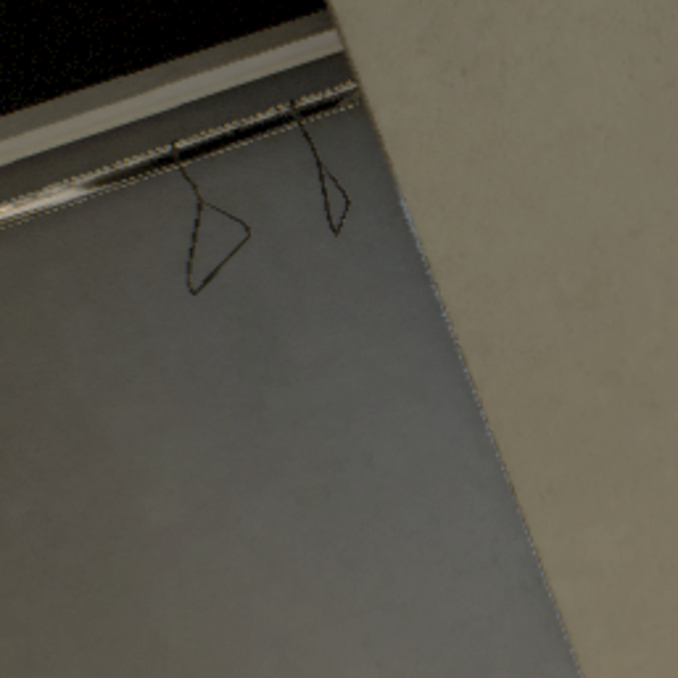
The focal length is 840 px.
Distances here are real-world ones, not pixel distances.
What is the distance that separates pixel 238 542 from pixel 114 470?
0.72 feet

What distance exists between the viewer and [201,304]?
4.43ft

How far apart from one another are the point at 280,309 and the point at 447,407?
31 cm

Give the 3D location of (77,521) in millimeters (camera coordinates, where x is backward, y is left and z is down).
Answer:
(-1443, 373, 261)

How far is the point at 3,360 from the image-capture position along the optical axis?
1.37 meters

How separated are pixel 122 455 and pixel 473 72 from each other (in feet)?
3.26

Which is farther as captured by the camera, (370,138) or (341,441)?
(341,441)

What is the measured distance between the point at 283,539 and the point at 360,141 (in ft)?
2.13

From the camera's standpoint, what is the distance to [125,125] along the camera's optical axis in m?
1.28

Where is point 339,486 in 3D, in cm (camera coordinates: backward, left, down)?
(-143, -1, 23)

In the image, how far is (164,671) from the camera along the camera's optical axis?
1.52 metres

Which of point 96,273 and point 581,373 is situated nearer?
point 581,373

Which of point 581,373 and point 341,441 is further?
point 341,441

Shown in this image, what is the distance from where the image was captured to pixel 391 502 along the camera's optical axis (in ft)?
4.74

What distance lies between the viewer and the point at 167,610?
1.49 meters

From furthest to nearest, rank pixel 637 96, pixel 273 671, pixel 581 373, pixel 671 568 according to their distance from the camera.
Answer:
pixel 273 671 → pixel 671 568 → pixel 581 373 → pixel 637 96

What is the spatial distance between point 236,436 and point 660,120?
0.96 m

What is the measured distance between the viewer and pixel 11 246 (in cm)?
133

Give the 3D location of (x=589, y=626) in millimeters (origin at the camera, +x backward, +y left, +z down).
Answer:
(-706, -210, 235)

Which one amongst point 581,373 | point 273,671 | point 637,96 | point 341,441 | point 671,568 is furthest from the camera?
point 273,671

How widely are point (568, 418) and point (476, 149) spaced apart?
8.8 inches

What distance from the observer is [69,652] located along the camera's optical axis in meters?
1.50

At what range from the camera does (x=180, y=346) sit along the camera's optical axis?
53.8 inches
